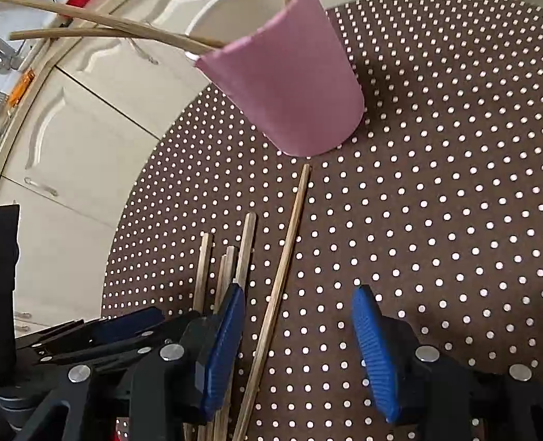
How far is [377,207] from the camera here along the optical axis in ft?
0.60

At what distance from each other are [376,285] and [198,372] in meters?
0.12

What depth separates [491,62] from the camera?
0.17 meters

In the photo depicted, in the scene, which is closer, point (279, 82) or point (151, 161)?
point (279, 82)

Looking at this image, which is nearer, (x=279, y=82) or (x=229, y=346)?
(x=229, y=346)

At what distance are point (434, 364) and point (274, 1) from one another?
203mm

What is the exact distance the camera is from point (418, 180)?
0.573 ft

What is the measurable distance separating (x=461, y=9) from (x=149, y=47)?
2.697 ft

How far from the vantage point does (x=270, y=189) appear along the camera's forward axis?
8.95 inches

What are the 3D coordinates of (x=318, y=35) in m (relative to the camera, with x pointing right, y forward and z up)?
(0.023, 0.146, 0.096)

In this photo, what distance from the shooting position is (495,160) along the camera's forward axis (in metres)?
0.15

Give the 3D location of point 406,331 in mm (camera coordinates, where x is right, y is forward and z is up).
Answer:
(42, 90, -35)

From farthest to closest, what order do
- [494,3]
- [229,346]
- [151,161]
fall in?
[151,161] > [494,3] > [229,346]

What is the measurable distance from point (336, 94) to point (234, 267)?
130mm

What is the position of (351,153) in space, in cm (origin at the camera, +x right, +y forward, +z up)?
(5.3, 20.4, 4.4)

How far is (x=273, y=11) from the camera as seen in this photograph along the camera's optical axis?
0.17 meters

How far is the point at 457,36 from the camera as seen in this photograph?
19.0 centimetres

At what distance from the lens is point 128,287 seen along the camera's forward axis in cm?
27.4

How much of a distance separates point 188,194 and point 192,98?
841mm

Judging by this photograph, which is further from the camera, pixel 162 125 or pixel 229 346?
pixel 162 125

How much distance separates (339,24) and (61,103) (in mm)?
1049

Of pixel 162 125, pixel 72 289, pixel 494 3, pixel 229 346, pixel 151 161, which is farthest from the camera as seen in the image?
pixel 162 125

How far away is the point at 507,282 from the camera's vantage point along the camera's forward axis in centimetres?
13.1
